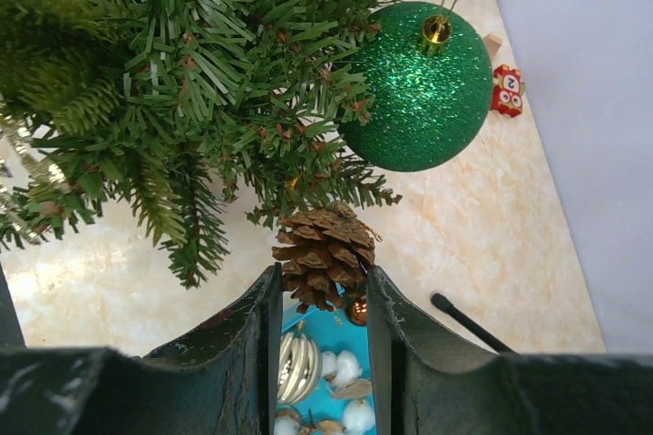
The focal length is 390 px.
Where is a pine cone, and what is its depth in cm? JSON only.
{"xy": [329, 254], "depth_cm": 13.2}
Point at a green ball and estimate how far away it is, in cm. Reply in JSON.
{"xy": [431, 90], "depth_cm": 15.7}
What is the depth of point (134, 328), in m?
0.384
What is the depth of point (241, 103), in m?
0.136
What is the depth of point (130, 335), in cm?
38.2
